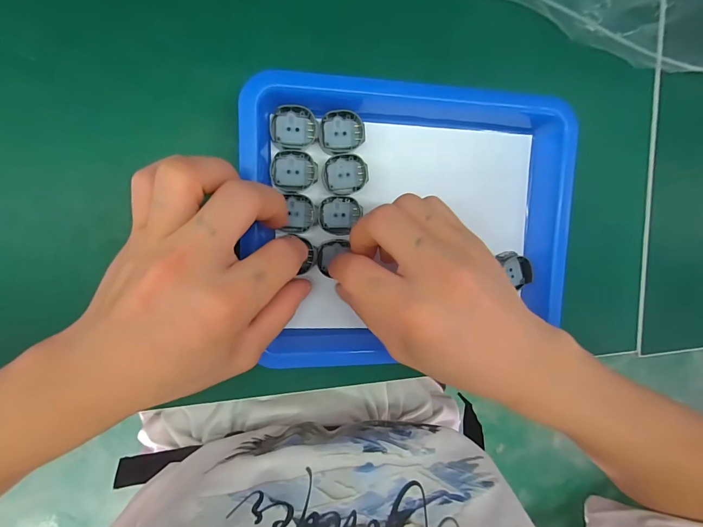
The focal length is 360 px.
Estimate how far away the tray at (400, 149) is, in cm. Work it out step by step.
Opposite edges: (236, 245), (567, 245)
Actual size: about 21.8 cm
Size in pixels = 567 - 236 = 331 px
Distance from the camera = focal length * actual size / size in pixels = 360 * 21.8 / 331 = 23.7 cm
